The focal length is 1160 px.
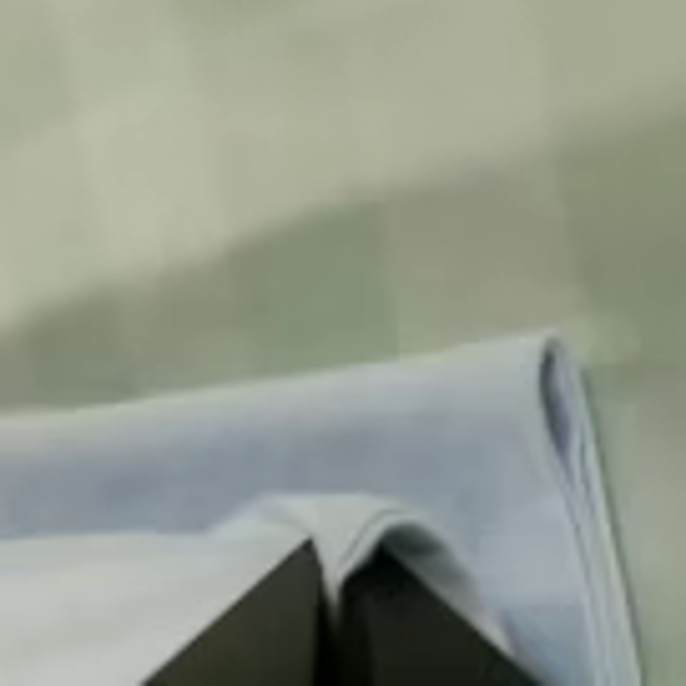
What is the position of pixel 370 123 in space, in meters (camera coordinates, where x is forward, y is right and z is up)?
(0.216, 0.005, 0.041)

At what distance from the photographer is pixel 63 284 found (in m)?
0.284

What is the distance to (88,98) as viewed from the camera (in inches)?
10.40

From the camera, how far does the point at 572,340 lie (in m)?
0.198

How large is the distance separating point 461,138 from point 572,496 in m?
0.065

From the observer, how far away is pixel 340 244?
0.226m

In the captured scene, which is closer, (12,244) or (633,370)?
(633,370)

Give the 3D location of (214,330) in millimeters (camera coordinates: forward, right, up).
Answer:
(252, -28, 3)

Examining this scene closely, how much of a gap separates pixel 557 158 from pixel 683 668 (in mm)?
88

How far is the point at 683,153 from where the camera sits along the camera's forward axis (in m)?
0.180

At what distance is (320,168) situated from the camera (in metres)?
0.225

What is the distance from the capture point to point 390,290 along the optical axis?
0.220m

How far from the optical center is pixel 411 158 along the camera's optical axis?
0.694 feet

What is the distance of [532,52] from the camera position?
0.192 m

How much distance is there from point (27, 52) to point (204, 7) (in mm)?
61

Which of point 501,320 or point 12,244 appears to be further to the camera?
point 12,244

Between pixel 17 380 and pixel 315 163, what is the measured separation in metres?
0.119

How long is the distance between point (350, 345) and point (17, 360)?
0.369ft

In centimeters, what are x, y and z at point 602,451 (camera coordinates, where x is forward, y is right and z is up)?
(19.7, 4.4, -1.8)

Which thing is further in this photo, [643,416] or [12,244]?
[12,244]

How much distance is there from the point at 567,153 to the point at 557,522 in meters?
0.061
